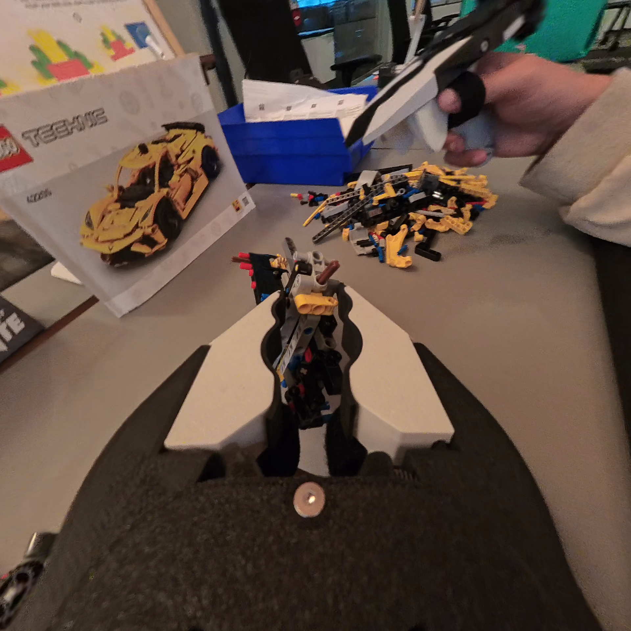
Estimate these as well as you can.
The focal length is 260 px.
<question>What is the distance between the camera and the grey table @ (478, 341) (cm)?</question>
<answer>22.2 centimeters or so.</answer>
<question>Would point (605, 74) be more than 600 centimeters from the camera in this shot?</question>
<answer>no</answer>
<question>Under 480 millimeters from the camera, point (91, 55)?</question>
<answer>yes</answer>
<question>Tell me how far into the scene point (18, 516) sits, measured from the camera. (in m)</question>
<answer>Roughly 0.181 meters from the viewpoint.</answer>
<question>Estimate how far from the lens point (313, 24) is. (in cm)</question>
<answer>I'd estimate 451.2 centimeters.</answer>
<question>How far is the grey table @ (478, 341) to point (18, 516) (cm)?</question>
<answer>That's roughly 36.2 centimeters.</answer>
